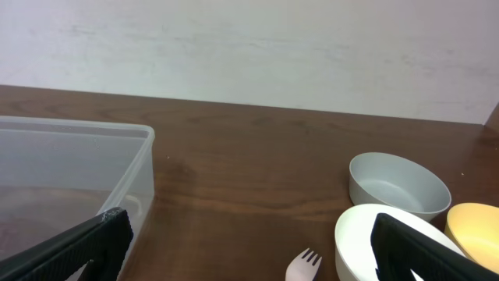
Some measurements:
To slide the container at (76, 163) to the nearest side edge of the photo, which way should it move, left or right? left
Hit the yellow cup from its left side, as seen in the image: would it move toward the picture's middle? no
